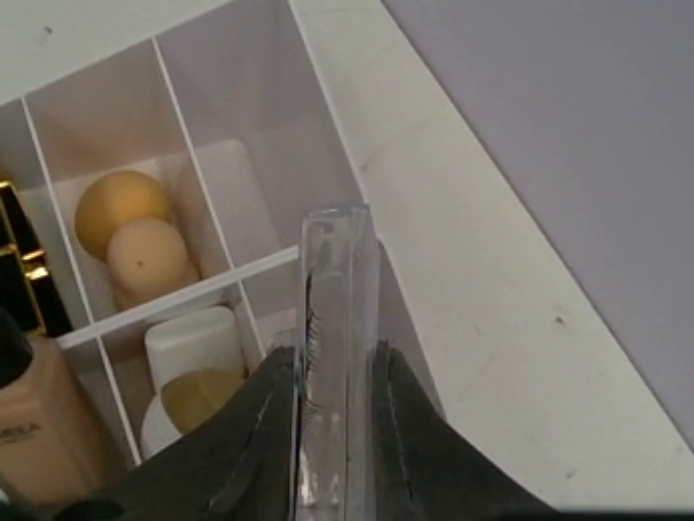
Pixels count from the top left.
Determine whether the spot at pixel (540,5) is positioned at a distance of less than 600 millimeters from the camera. Yes or no?
=> yes
The spot at pixel (9,473) vs the spot at pixel (588,491), which is nearer the lens?
=> the spot at pixel (9,473)
The spot at pixel (210,25) or the spot at pixel (592,155): which one is farther away from the camera?
=> the spot at pixel (592,155)
How far is the spot at pixel (592,155) located from the spot at pixel (540,5)? No need to be exact.
=> 74 millimeters
How far away does the spot at pixel (522,1) sit from the point where this was shot? No need to be exact.
=> 359 millimeters
Camera distance of the spot at pixel (1,25)? No need to be exact.
=> 399 millimeters
